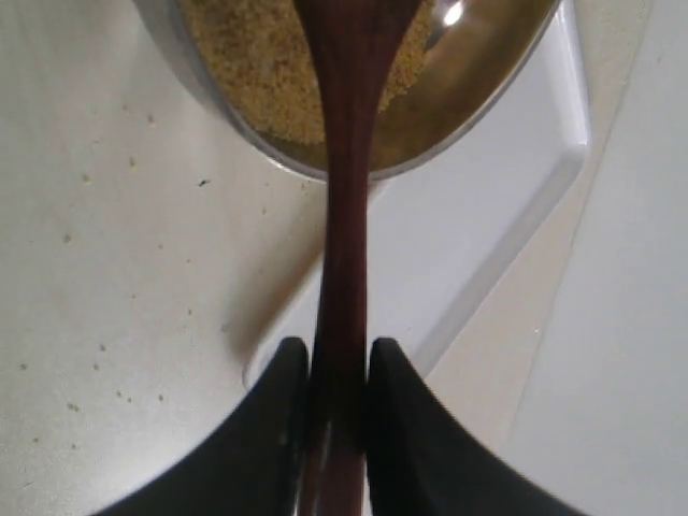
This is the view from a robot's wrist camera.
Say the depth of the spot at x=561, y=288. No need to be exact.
Approximately 0.54 metres

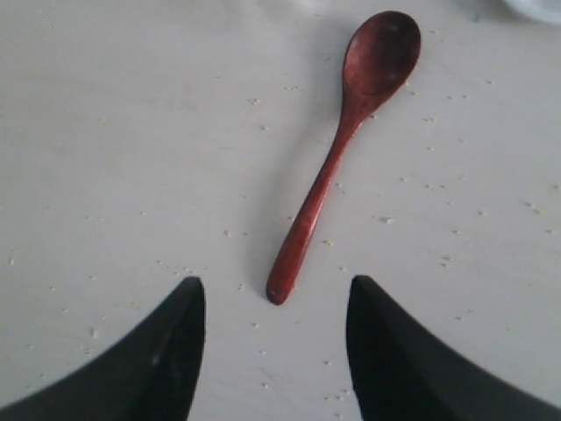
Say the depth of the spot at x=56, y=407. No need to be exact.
Approximately 0.06 metres

